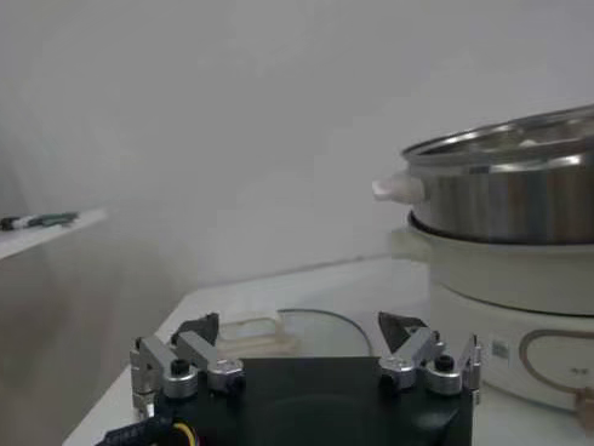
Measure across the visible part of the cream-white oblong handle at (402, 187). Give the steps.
True size ≈ 5.0 cm
Endpoints: (372, 187), (423, 187)
Size in the image = 423 − 372 = 51 px
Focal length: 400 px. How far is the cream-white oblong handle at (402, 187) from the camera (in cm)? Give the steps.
Distance from the camera = focal length × true size / size in the image = 400 × 5.0 / 51 = 39.2 cm
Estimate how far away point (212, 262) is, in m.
0.83
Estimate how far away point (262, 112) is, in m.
0.74
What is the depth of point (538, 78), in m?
0.67
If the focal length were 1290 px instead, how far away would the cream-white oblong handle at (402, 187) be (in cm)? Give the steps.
Distance from the camera = focal length × true size / size in the image = 1290 × 5.0 / 51 = 126.5 cm
